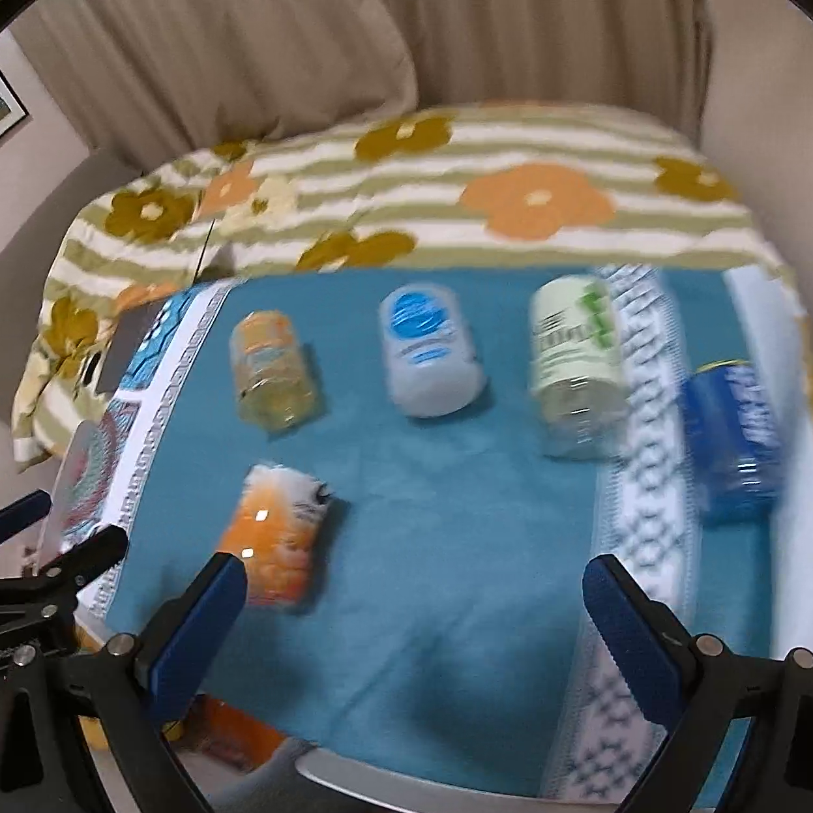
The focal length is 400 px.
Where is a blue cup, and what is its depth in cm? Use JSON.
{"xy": [734, 443], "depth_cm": 17.1}
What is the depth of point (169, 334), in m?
0.416
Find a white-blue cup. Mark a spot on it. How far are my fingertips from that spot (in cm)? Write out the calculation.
Where the fingertips would meet: pixel (415, 555), depth ≈ 12.9 cm
White-blue cup: pixel (427, 349), depth ≈ 23.5 cm
Ahead = object depth − fingertip depth = 23.5 − 12.9 = 10.6 cm
Right of the fingertips ≈ 0.8 cm
Down from the fingertips ≈ -9.3 cm
Straight-line distance = √(ahead² + right² + down²) = √(10.6² + 0.8² + (-9.3)²) = 14.1 cm
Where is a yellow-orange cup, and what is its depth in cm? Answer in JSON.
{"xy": [274, 366], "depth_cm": 26.9}
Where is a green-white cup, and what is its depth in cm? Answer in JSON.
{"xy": [576, 366], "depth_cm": 20.8}
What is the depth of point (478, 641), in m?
0.217
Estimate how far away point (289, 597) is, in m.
0.220
